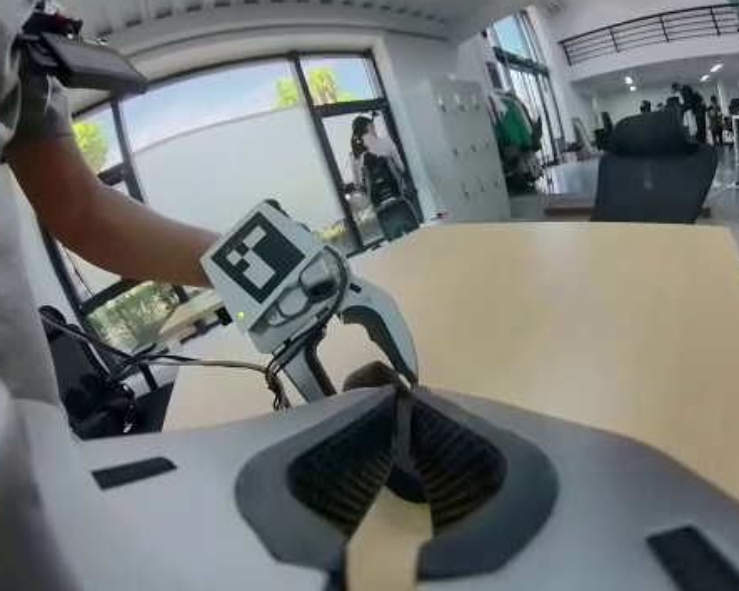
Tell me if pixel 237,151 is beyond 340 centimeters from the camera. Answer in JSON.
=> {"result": false}
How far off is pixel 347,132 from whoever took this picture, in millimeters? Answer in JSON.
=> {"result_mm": 2275}
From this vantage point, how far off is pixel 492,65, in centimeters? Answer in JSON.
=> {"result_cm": 262.6}
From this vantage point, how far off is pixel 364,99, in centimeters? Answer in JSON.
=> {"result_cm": 226.9}
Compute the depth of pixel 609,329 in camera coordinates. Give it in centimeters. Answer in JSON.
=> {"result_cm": 23.2}
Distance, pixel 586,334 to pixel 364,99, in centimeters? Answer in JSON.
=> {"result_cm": 298.8}
